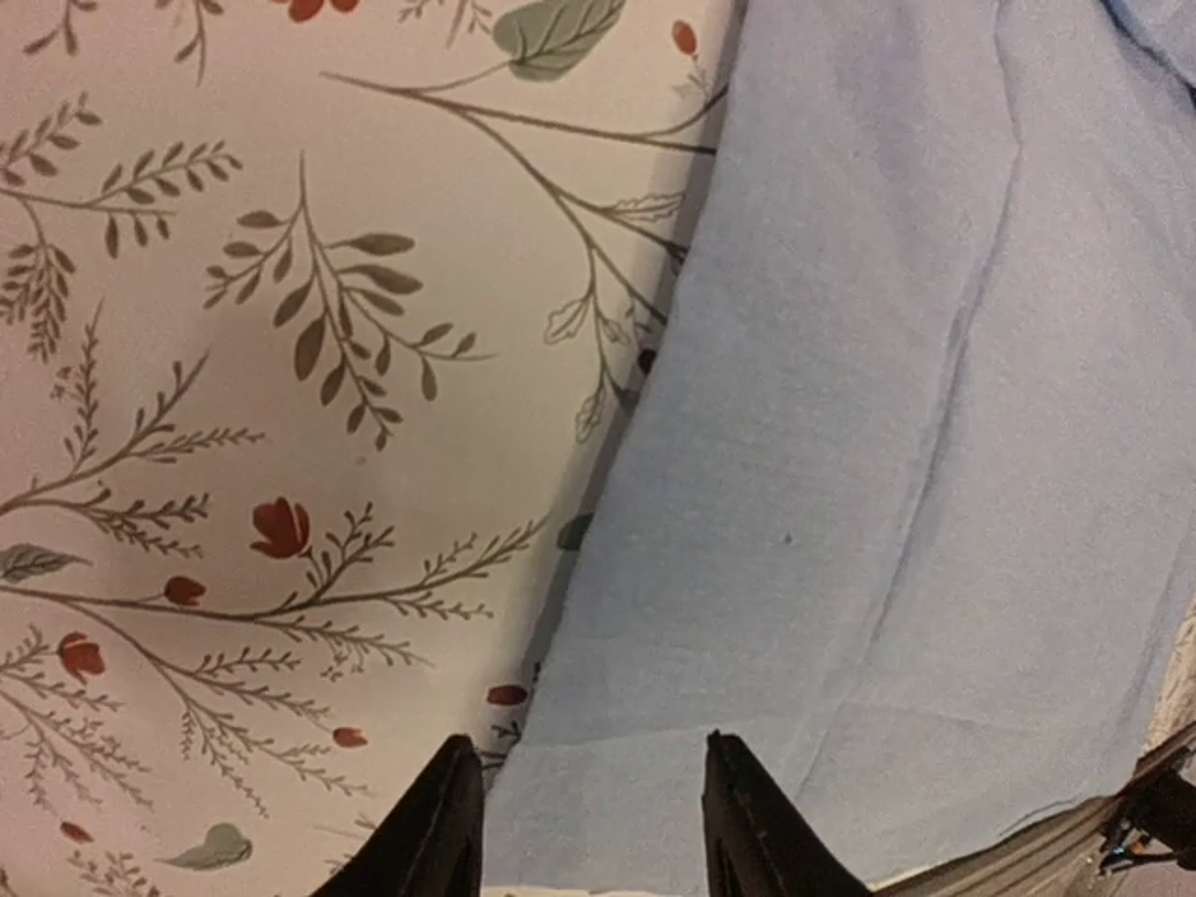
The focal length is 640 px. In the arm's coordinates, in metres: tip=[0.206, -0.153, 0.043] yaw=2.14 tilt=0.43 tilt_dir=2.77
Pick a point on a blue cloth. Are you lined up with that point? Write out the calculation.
Blue cloth: at (890, 550)
Going straight down, the gripper lands at: (530, 649)
Error right in the image: about 0.101 m
Error up in the image: about 0.008 m
Image right, in the arm's axes = (cos(yaw), sin(yaw)) = (cos(2.14), sin(2.14)) = (-0.539, 0.842)
Image up, in the arm's axes = (-sin(yaw), cos(yaw)) = (-0.842, -0.539)
Move = error right * image right + error up * image up = 0.101 * (-0.539, 0.842) + 0.008 * (-0.842, -0.539) = (-0.061, 0.081) m
Target = tip + move = (0.206, -0.153) + (-0.061, 0.081) = (0.145, -0.072) m
Distance to move = sqrt((-0.061)^2 + 0.081^2) = 0.101 m
Lined up (within 0.02 m)? 0.101 >= 0.02, so no
